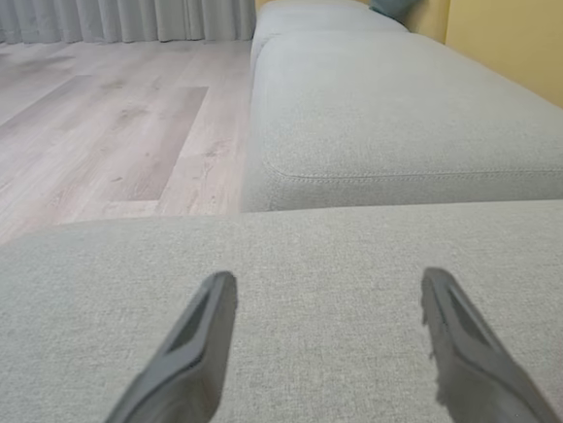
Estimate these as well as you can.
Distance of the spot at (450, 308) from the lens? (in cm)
8.9 cm.
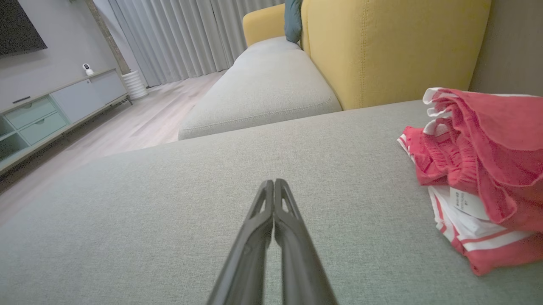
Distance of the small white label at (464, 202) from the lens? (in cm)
18.8 cm.
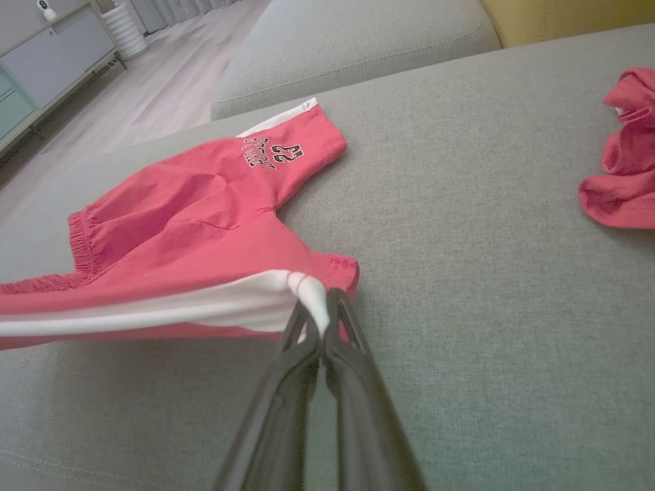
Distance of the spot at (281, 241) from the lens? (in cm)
23.5 cm.
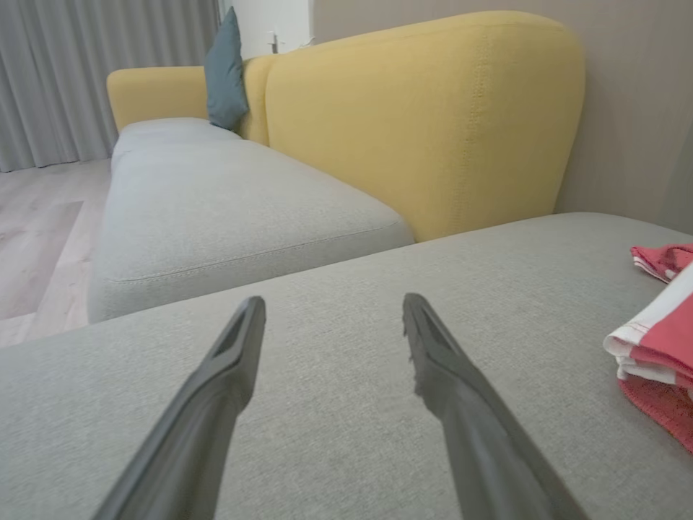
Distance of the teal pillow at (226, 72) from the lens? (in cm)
161.1 cm.
